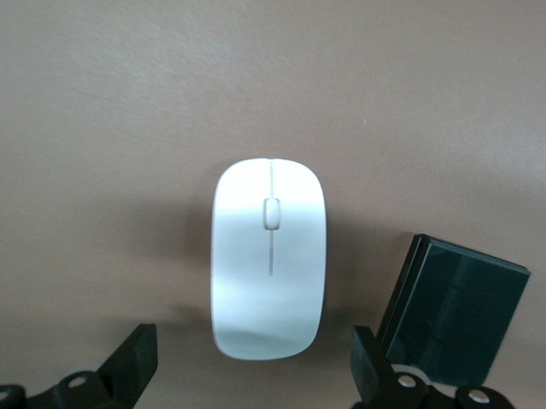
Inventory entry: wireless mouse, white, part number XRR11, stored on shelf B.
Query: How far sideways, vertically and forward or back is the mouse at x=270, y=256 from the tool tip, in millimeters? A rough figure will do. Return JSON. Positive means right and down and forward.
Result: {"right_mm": 8, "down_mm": -40, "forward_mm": -6}
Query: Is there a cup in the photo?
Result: No, there isn't.
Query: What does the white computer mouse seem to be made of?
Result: It seems to be made of smooth plastic.
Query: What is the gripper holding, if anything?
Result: The gripper doesn't seem to be holding anything.
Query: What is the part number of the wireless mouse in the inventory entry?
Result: The part number is XRR11.
